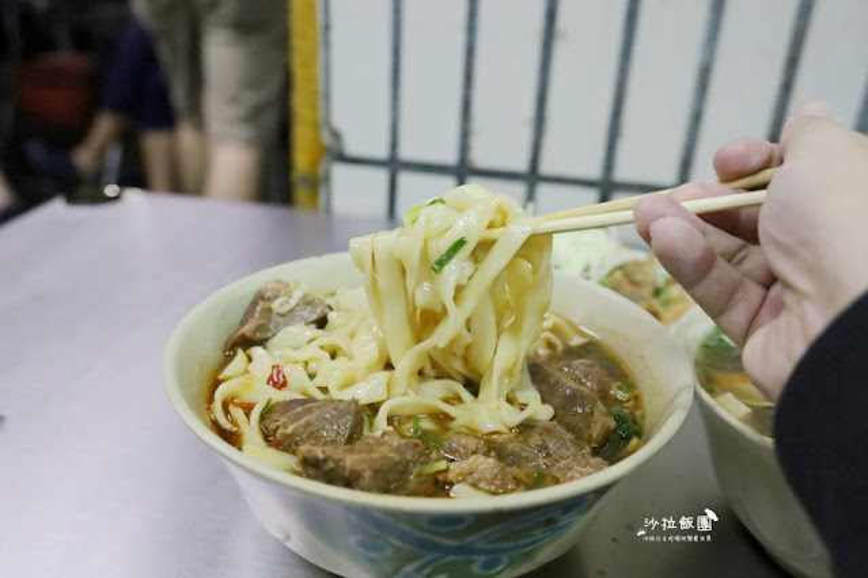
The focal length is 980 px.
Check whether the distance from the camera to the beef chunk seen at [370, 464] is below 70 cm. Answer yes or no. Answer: yes
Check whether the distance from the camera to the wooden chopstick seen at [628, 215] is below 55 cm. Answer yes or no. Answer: yes
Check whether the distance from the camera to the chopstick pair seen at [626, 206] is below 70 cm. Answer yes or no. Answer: yes
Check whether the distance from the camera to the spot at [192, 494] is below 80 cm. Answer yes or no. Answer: yes
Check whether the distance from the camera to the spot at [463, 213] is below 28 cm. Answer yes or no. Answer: no
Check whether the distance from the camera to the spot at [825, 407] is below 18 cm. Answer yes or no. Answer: no
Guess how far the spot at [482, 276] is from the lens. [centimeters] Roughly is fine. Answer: 37 cm from the camera.
